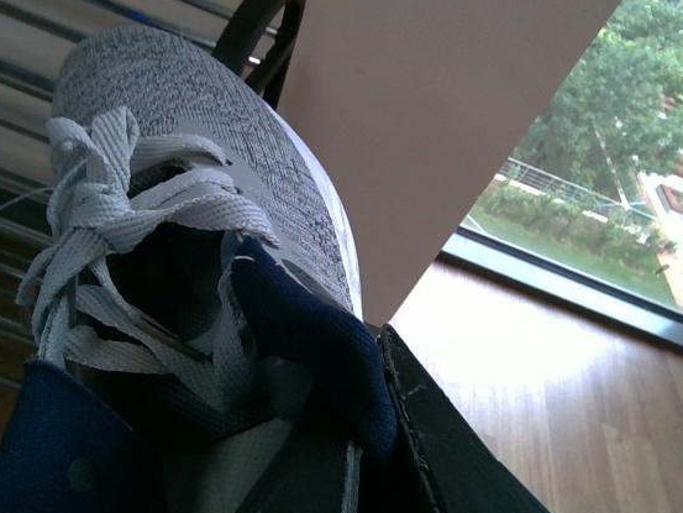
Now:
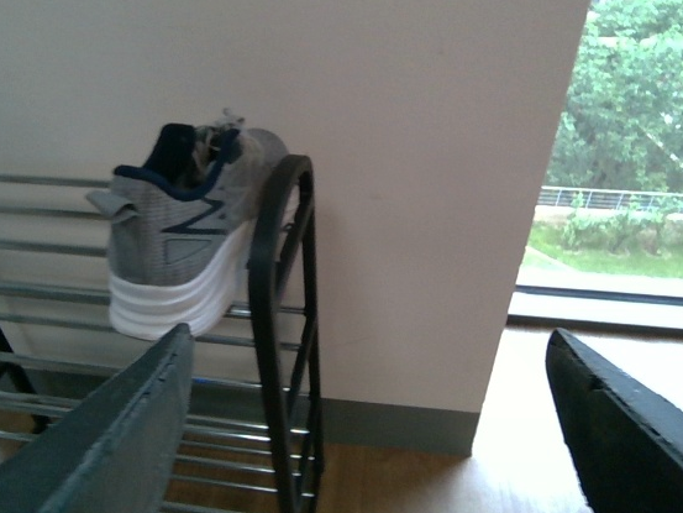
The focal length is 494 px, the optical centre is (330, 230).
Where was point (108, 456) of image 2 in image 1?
on the gripper
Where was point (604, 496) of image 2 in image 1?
on the gripper
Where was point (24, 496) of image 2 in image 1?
on the gripper
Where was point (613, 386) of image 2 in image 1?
on the gripper
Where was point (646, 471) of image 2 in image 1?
on the gripper
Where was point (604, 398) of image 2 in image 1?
on the gripper
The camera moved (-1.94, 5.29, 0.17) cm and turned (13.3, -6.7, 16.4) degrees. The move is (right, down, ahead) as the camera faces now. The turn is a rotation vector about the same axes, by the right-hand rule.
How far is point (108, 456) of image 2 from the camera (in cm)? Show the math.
Same point in image 1: it moves with the camera, so can't triangulate
Depth: about 6.7 cm
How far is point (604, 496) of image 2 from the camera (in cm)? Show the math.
Same point in image 1: it moves with the camera, so can't triangulate
Depth: about 8.0 cm
